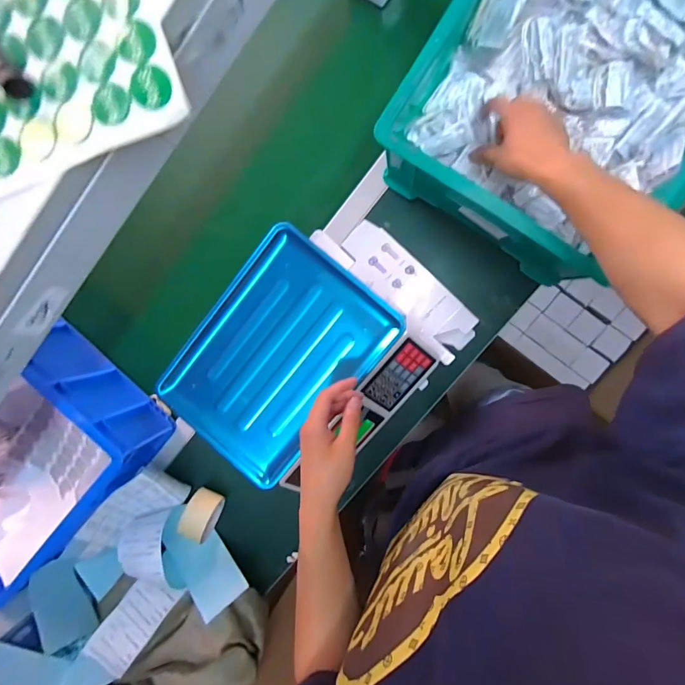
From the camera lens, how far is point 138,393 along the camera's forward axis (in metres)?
0.71

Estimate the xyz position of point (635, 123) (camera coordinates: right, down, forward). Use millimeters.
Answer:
(386, -288, 488)

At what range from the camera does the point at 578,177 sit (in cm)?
38.1

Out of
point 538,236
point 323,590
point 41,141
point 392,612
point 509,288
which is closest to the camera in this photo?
point 41,141

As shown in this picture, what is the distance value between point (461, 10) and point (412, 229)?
0.921 ft

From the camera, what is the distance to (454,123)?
19.66 inches

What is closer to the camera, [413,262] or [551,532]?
[551,532]

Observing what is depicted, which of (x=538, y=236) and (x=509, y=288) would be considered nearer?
(x=538, y=236)

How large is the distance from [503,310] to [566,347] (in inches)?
19.76

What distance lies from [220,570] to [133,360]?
469mm

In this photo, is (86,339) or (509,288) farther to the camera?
(86,339)

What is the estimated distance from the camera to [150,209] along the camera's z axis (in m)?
0.88

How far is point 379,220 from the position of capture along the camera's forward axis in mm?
626

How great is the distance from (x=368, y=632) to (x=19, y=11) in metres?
0.47

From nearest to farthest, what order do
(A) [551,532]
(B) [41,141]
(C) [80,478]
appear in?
(B) [41,141] → (A) [551,532] → (C) [80,478]

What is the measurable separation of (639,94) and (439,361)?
45.0 centimetres

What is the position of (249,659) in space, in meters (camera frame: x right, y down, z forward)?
(-0.160, 0.548, 0.651)

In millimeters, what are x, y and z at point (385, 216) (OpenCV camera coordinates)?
(73, -213, 624)

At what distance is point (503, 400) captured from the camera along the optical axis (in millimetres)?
612

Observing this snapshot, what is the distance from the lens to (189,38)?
19.5 cm

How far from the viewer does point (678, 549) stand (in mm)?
180

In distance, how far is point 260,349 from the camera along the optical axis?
588mm

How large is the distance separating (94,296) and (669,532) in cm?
88.5
